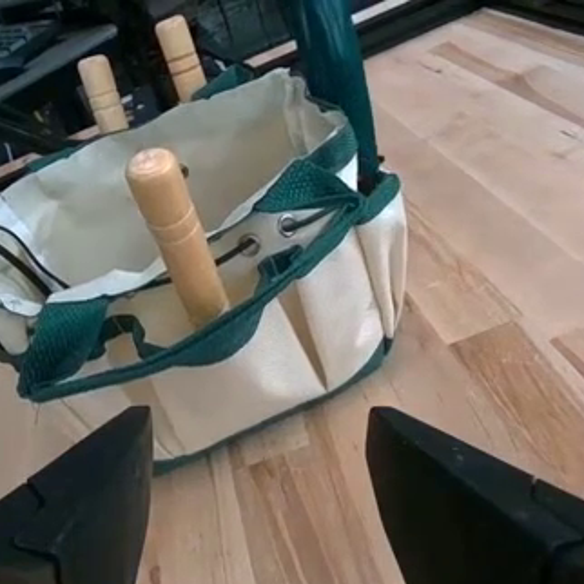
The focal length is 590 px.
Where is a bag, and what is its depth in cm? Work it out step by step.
Pixel: (40, 271)
Edge pixels: (116, 133), (260, 424)
Size in the image = √((260 - 116)² + (424 - 133)²) = 325 px
Real size ≈ 17.4 cm
Depth = focal length · real size / size in the image = 590 · 17.4 / 325 = 31.6 cm
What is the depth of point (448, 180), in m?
0.44
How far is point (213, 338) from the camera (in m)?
0.22
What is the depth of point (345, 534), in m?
0.26
